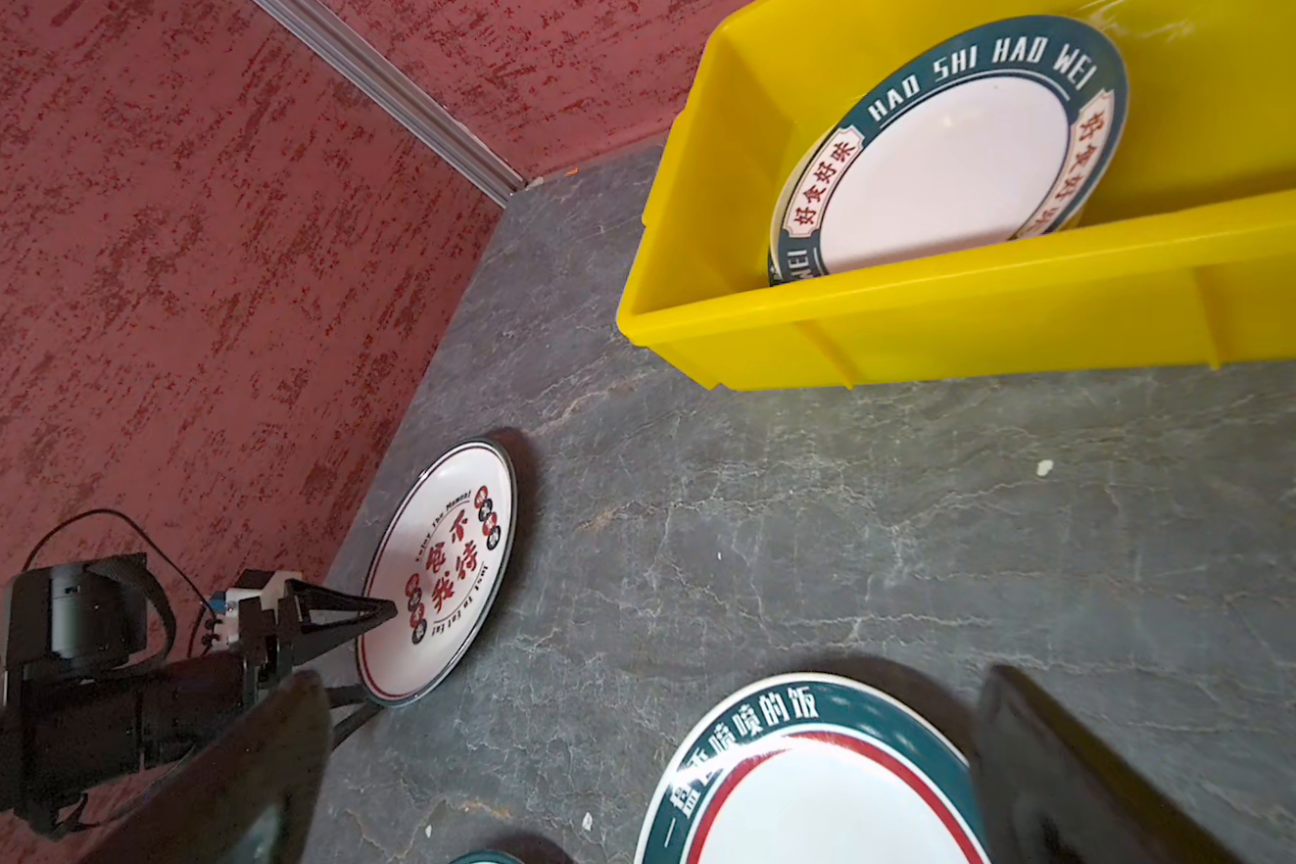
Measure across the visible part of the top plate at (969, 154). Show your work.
True span ≈ 17.9 cm
Opposite edges: (793, 170), (1125, 107)
Span in the image = √((1125 - 793)² + (170 - 107)²) = 338 px
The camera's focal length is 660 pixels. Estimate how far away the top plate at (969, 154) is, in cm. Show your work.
Distance from the camera = focal length × true span / span in the image = 660 × 17.9 / 338 = 35.0 cm
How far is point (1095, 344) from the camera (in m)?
0.265
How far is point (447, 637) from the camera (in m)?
0.502
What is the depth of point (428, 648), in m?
0.510
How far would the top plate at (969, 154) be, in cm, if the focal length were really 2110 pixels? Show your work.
Distance from the camera = focal length × true span / span in the image = 2110 × 17.9 / 338 = 111.7 cm
